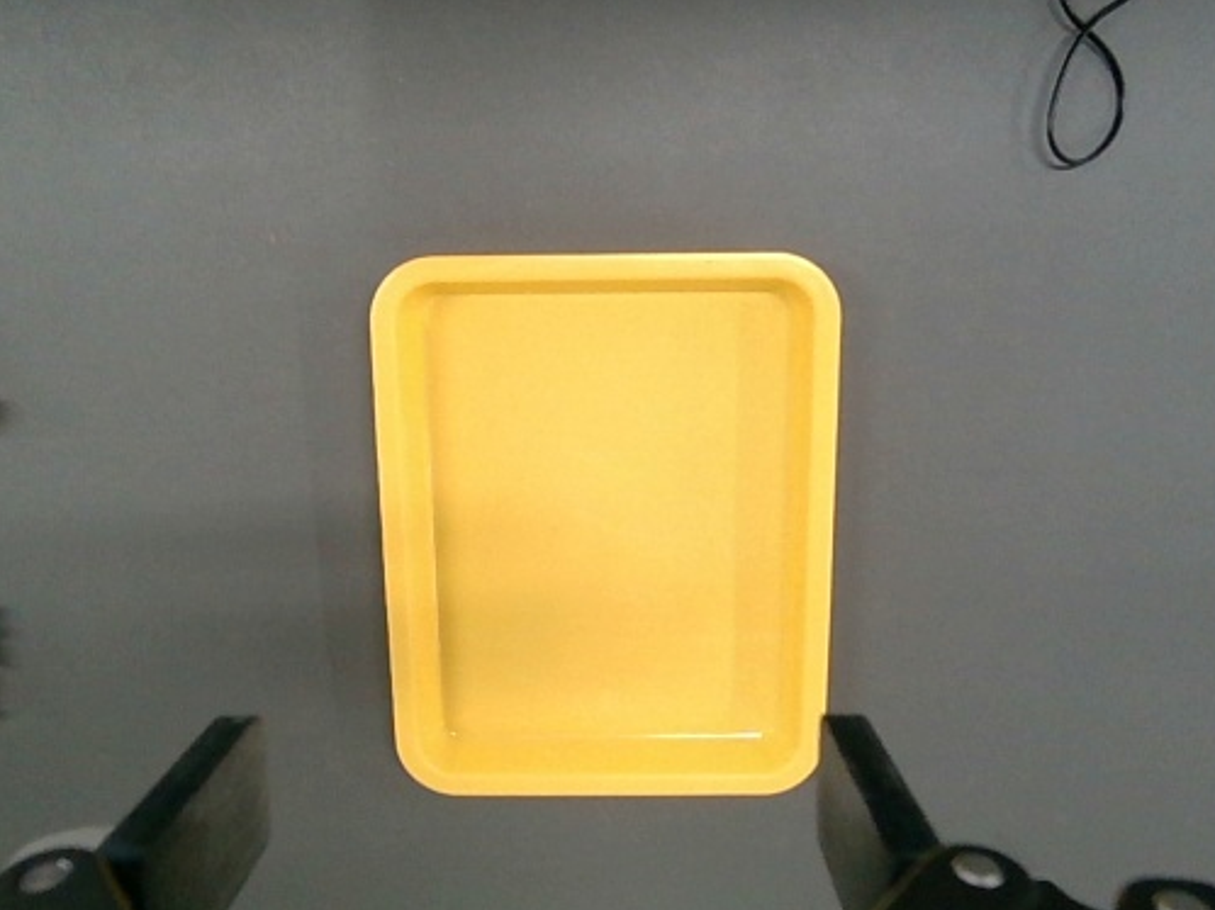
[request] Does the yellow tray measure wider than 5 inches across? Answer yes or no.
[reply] yes
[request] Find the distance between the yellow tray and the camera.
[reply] ~22 inches
